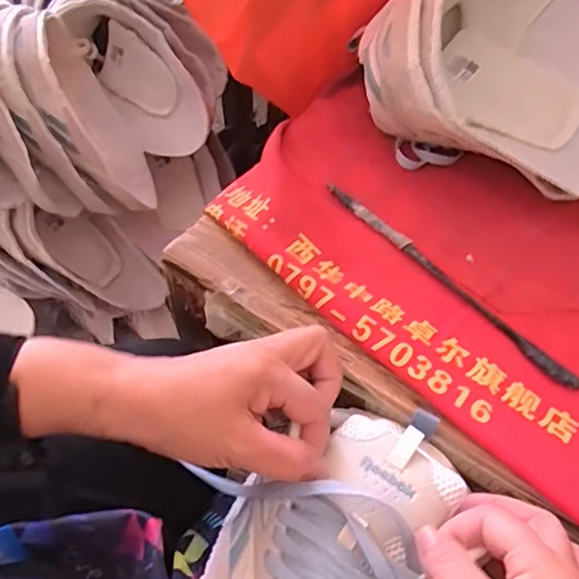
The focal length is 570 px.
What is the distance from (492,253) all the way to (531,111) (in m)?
0.129

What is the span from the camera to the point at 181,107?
2.285 feet

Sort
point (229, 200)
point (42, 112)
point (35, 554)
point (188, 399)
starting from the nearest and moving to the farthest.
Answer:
point (188, 399) → point (35, 554) → point (229, 200) → point (42, 112)

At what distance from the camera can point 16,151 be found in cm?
61.2

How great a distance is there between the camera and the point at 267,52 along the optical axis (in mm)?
544

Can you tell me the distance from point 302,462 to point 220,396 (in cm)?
5.8

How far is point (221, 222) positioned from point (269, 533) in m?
0.230

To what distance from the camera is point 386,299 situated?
413 millimetres

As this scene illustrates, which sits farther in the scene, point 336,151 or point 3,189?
point 3,189

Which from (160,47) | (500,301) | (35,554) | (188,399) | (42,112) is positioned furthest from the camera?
(160,47)

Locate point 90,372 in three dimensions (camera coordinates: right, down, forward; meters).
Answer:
(-0.103, 0.043, 0.292)

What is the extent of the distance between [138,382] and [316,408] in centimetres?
10.2

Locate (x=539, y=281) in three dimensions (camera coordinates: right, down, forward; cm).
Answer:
(18.6, -0.6, 42.2)

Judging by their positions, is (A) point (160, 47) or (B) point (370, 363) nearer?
(B) point (370, 363)

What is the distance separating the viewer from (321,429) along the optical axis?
329mm

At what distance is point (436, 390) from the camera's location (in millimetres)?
364

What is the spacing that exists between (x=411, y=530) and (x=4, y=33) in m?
0.602

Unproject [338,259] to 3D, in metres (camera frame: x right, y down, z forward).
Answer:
(0.037, -0.023, 0.431)

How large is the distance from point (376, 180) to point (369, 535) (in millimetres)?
286

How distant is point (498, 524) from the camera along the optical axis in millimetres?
286

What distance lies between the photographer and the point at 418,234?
0.445m

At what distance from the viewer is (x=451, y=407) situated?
1.180ft

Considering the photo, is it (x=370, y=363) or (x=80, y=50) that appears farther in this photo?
(x=80, y=50)
